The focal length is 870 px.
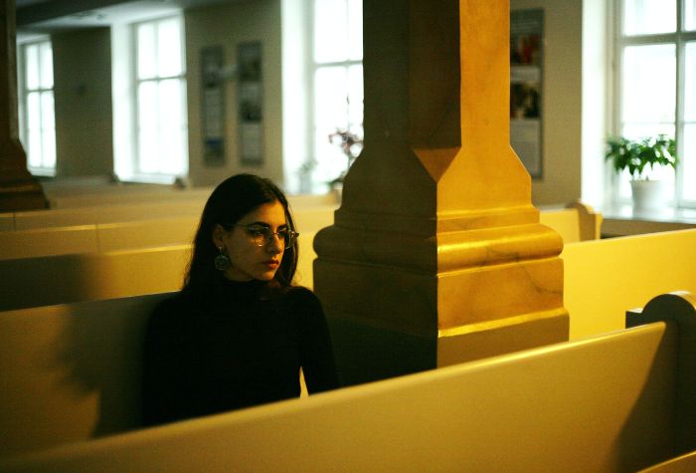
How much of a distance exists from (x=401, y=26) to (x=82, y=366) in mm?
1027

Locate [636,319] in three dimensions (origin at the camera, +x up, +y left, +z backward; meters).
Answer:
(-0.17, -0.61, -1.84)

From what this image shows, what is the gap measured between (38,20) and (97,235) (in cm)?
902

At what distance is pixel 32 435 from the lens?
5.42 feet

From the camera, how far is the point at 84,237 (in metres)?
3.48

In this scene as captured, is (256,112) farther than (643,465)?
Yes

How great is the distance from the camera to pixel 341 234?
221 cm

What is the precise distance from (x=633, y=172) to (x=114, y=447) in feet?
18.5

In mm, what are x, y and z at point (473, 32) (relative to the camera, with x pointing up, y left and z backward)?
(480, -296, -2057)

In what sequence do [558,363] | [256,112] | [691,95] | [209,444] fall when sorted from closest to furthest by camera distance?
[209,444], [558,363], [691,95], [256,112]

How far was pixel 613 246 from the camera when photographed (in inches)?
116

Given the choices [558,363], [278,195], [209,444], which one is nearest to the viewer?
[209,444]

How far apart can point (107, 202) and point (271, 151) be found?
4.00 meters

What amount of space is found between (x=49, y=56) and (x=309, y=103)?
658 centimetres

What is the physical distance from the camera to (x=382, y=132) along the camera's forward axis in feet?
6.91

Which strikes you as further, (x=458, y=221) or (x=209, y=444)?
(x=458, y=221)

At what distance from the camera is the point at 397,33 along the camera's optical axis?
2023mm

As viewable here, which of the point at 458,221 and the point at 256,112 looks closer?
the point at 458,221

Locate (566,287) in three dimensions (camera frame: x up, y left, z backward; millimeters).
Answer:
(-162, -699, -2795)

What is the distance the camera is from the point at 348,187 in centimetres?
221

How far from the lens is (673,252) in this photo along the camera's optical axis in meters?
3.15

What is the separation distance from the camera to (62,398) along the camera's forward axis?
1707 millimetres

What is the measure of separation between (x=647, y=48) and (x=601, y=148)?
2.58ft
